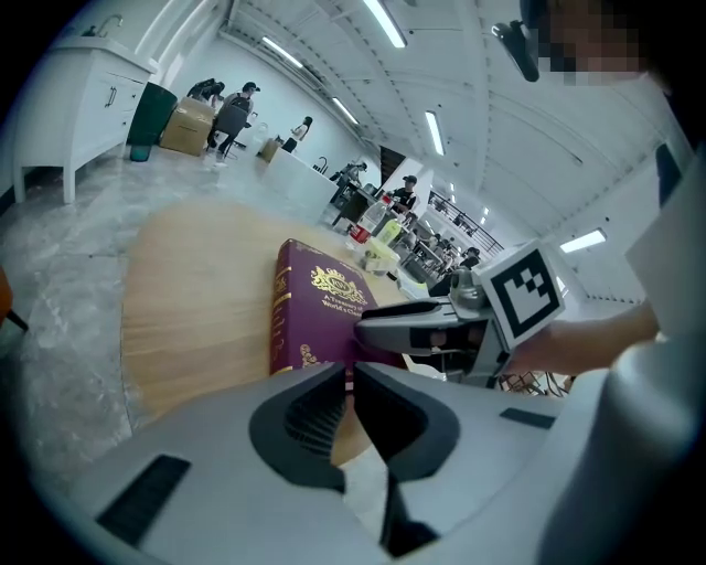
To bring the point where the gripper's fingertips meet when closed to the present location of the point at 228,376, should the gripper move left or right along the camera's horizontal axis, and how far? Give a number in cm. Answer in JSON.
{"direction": "left", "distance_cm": 11.0}

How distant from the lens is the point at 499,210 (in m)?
3.025

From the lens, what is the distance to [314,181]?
2.335 meters

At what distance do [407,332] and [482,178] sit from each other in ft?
14.609

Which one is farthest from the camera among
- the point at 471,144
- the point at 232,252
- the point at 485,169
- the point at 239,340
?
the point at 485,169

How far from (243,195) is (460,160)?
4.213 meters

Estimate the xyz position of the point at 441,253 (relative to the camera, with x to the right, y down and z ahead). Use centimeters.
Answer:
(261.8, -79.8, 445.5)

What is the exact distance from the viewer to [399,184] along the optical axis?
422.8 cm

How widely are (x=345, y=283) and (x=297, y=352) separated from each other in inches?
5.93

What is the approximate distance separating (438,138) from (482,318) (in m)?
4.049

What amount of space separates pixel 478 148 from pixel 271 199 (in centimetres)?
348.5

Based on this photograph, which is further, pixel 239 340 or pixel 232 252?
pixel 232 252

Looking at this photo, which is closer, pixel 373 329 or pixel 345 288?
pixel 373 329

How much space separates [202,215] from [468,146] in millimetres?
4116

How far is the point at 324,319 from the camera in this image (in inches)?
6.78

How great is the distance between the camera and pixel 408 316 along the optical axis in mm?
154

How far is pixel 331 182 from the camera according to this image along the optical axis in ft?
8.284

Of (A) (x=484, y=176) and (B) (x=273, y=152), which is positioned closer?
(A) (x=484, y=176)

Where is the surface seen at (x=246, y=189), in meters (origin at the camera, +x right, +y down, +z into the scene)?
(-1.229, -1.075, 1.622)

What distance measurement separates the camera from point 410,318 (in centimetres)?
14.7

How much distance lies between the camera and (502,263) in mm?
97

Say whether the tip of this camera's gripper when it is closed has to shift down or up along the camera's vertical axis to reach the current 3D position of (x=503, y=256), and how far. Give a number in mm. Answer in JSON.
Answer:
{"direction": "up", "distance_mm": 73}

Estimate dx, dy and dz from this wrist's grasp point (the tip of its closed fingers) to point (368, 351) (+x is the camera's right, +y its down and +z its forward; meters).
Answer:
(0.012, 0.026, 0.068)

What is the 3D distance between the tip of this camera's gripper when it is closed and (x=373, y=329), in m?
0.047

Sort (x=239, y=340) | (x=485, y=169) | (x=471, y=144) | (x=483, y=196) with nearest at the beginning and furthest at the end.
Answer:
(x=239, y=340) → (x=471, y=144) → (x=485, y=169) → (x=483, y=196)

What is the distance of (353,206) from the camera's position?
8.659ft

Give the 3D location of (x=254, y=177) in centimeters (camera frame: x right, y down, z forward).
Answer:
(-153.3, -163.9, 216.3)
